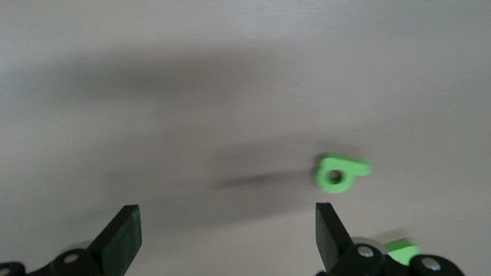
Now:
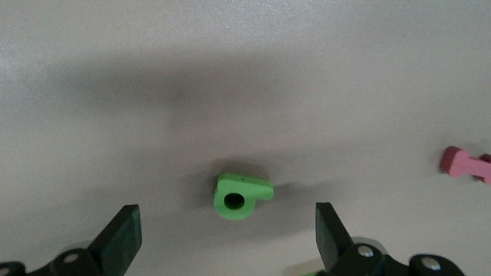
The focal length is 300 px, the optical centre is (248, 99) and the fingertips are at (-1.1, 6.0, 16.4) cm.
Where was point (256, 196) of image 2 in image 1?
[354, 173]
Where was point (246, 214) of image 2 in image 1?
[346, 188]
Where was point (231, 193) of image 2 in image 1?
[334, 170]
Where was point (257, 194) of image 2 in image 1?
[355, 171]
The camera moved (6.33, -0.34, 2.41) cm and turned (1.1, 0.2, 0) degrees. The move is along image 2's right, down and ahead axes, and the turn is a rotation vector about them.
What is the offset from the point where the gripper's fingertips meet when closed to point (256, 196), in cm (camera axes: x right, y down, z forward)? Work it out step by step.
Match in image 1: (354, 173)
Lens distortion: small
Corrected for the turn = (354, 173) rotated by (-1.1, -0.2, 0) degrees = (353, 179)
Shift in x = 353 - 256 = 97 px
Pixels from centre = 353 - 248 = 105 px
Depth = (focal length · move right - pixels from centre · move ahead) / shift = (300 · 6.33 - 105 · 2.41) / 97 = (1899 - 253.05) / 97 = 1645.95 / 97 = 17.0 cm
Right of the camera = (x - centre x) · depth / focal length = (256 - 248) · 17.0 / 300 = 0.5 cm
Down from the camera = (y - centre y) · depth / focal length = (196 - 99) · 17.0 / 300 = 5.5 cm
From the fingertips = (right, down, depth) - fingertips = (0.5, 5.5, 17.0) - (-1.1, 6.0, 16.4) = (1.6, -0.5, 0.6) cm
Between the fingers? maybe
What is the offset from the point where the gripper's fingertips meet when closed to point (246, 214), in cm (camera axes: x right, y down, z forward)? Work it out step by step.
Match in image 1: (346, 188)
Lens distortion: small
Corrected for the turn = (346, 188) rotated by (-1.1, -0.2, 0) degrees = (345, 194)
Shift in x = 345 - 246 = 99 px
Pixels from centre = 345 - 248 = 97 px
Depth = (focal length · move right - pixels from centre · move ahead) / shift = (300 · 6.33 - 97 · 2.41) / 99 = (1899 - 233.77) / 99 = 1665.23 / 99 = 16.8 cm
Right of the camera = (x - centre x) · depth / focal length = (246 - 248) · 16.8 / 300 = -0.1 cm
Down from the camera = (y - centre y) · depth / focal length = (214 - 99) · 16.8 / 300 = 6.4 cm
From the fingertips = (right, down, depth) - fingertips = (-0.1, 6.4, 16.8) - (-1.1, 6.0, 16.4) = (1.0, 0.4, 0.4) cm
Between the fingers? yes
